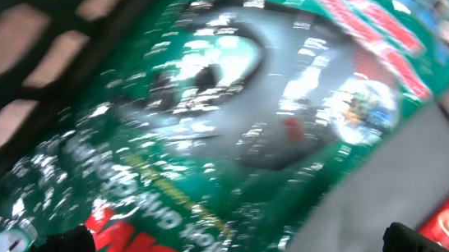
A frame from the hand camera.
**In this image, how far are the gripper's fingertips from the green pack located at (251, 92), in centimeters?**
roughly 6.5 centimeters

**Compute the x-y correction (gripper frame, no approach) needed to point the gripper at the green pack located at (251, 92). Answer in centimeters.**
right: 0.3 centimeters, up: 4.0 centimeters

